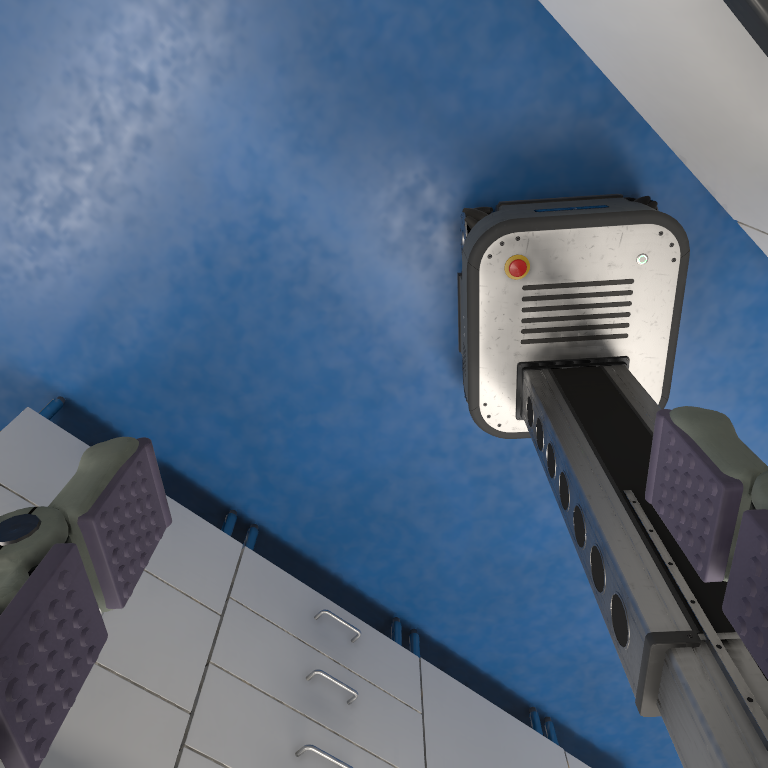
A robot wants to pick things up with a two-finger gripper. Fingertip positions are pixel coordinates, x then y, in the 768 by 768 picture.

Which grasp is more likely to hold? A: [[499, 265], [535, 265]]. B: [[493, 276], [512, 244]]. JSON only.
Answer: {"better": "A", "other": "misses"}

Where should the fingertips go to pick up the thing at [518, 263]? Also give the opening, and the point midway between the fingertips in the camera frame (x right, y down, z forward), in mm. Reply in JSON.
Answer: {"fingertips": [[504, 276], [530, 258]], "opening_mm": 56, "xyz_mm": [248, -218, 1176]}

